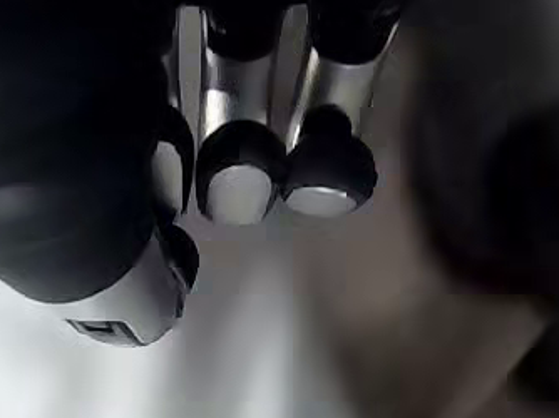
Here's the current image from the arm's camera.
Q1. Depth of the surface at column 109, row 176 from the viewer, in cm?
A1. 5.5 cm

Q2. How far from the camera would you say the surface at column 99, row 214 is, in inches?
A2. 2.2 in

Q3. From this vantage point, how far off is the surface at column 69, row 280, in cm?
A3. 6.1 cm

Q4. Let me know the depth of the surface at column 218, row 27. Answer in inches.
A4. 4.2 in

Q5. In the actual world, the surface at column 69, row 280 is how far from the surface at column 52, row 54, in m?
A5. 0.028 m

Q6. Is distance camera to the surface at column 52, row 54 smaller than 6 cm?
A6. yes

